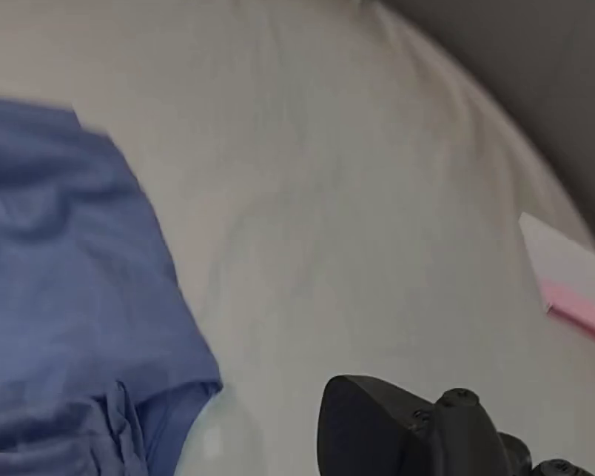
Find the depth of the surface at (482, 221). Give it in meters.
0.465 metres
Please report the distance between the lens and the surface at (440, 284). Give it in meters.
0.370 metres
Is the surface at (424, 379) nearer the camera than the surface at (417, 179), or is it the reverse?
The surface at (424, 379)
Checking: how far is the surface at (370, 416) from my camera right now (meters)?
0.092 metres
